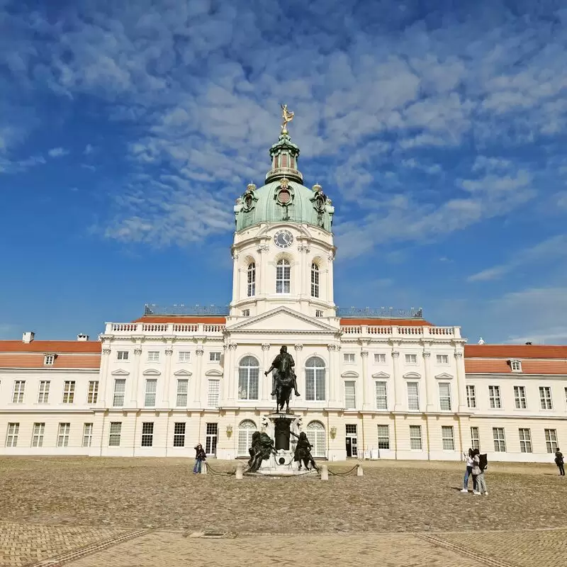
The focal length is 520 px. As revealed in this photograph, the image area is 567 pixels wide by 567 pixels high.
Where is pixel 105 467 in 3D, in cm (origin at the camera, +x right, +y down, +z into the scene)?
(-1176, 1213, 3431)

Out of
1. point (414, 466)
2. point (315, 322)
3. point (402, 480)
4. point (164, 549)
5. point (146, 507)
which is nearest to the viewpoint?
point (164, 549)

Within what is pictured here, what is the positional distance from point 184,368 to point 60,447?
14.8 meters

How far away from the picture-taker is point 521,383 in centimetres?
5388

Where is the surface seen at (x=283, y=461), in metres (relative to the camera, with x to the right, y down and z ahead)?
(-0.02, 9.46, 27.72)

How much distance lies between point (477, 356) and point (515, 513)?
42.3 metres

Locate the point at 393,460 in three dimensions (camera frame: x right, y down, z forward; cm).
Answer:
(1035, 1661, 4884)

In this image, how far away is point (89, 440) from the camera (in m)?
53.2

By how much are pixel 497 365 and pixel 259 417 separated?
26248 millimetres

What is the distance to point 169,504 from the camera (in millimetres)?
17000

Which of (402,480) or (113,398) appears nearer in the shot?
(402,480)

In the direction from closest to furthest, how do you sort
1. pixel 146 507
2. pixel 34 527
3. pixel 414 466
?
pixel 34 527 → pixel 146 507 → pixel 414 466

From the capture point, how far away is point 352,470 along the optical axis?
103 feet

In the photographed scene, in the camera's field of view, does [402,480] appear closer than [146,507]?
No

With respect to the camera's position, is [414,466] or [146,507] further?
[414,466]

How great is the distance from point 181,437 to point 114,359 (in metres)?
10.6

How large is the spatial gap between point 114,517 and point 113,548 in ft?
12.8

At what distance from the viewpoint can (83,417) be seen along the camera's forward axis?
53969mm

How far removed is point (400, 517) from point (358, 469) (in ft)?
49.4

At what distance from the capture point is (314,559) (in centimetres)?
1004

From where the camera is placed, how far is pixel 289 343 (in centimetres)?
5047

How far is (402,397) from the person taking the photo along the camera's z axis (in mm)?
52469

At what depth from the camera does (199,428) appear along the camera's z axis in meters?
51.6
